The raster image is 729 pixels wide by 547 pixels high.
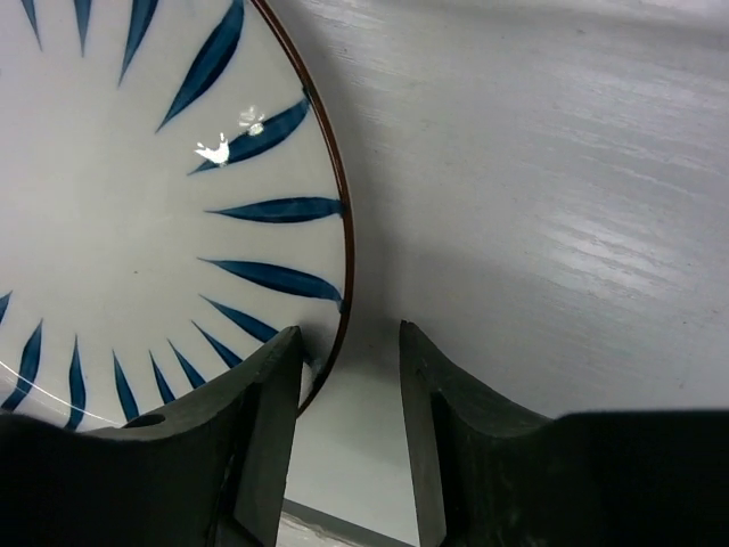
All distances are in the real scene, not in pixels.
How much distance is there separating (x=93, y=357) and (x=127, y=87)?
0.111m

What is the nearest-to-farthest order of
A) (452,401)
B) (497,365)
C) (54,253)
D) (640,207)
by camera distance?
(452,401) < (640,207) < (497,365) < (54,253)

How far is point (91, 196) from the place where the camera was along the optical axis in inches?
6.06

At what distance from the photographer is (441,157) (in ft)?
0.411

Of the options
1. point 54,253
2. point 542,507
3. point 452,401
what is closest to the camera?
point 542,507

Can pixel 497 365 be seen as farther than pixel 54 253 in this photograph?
No

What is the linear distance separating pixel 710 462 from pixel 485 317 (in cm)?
11.0

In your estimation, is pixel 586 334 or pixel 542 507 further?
pixel 586 334

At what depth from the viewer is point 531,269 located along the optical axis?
133 mm

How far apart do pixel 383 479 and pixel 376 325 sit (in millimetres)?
70

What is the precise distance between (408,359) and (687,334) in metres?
0.083

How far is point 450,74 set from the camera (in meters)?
0.116

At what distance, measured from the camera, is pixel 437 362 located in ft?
0.353

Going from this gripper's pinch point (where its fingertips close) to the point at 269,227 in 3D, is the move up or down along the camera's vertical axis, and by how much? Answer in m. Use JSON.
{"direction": "up", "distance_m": 0.035}

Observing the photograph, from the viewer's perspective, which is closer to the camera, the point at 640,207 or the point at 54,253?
the point at 640,207

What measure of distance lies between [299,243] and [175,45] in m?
0.067

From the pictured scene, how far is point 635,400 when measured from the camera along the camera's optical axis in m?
0.142

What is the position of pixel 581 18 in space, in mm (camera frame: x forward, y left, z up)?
(106, -51, 61)

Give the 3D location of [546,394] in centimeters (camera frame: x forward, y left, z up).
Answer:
(14.8, -5.9, -3.9)

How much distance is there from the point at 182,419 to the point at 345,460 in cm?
11.7

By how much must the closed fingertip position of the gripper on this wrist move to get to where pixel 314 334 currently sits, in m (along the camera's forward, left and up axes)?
(0.008, 0.013, -0.001)

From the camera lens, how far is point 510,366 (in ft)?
0.481

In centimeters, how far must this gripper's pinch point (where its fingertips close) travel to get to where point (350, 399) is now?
3.1

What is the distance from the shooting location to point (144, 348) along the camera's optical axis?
0.177 m

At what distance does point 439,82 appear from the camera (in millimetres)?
118

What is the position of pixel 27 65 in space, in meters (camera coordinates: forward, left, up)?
(0.139, 0.106, 0.066)

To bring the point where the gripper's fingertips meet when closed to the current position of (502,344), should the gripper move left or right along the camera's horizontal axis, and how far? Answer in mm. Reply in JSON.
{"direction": "right", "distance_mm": 49}
